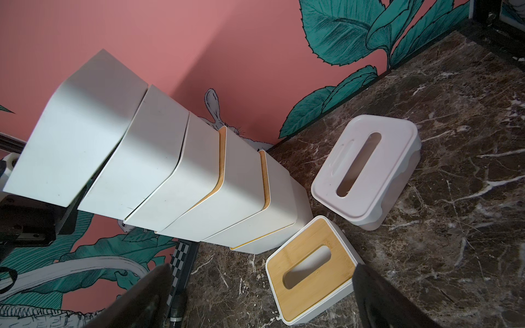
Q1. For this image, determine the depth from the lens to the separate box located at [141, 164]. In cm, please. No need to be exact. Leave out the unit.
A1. 21

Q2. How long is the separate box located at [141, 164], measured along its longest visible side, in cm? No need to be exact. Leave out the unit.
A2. 19

